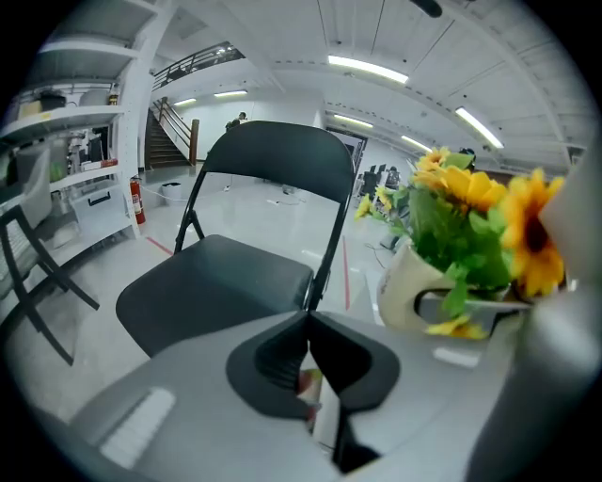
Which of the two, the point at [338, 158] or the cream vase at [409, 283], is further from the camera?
point at [338, 158]
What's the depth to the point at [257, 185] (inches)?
128.6
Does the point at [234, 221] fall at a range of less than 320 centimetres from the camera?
yes
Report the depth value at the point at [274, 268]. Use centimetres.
38.3
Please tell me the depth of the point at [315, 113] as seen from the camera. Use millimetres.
3095
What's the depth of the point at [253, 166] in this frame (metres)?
0.349
